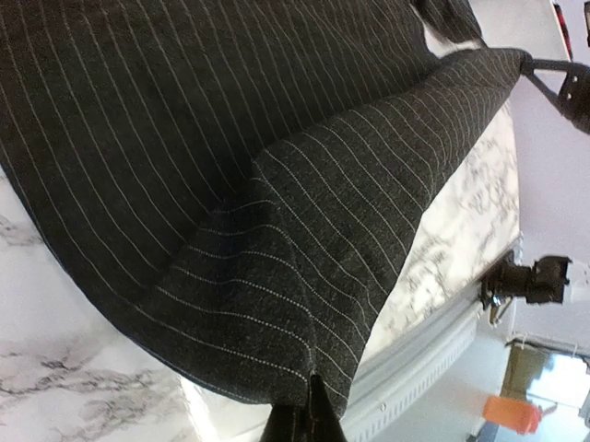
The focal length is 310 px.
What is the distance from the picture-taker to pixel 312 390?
3.12 inches

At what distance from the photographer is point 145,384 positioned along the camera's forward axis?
161mm

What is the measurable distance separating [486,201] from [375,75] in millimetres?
326

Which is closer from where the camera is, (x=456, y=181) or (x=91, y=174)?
(x=91, y=174)

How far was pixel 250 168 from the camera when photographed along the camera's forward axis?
0.622ft

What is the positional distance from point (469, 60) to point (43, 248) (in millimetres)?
365

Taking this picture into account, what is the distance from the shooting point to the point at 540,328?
625 millimetres

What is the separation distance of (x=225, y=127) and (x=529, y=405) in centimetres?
92.5

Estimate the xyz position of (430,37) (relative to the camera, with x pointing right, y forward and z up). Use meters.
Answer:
(0.172, 0.336, 0.252)

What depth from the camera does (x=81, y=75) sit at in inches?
4.85

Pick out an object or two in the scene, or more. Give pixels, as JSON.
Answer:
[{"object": "fabric", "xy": [277, 230]}]

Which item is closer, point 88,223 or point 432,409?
point 88,223

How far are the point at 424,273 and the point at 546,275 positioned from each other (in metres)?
0.313

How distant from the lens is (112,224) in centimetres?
14.4

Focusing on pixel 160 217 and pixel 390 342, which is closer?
pixel 160 217

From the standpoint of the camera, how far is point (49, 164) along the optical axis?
0.120m

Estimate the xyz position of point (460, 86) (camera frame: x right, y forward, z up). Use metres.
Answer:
(0.141, 0.231, 0.125)

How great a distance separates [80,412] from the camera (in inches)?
5.25
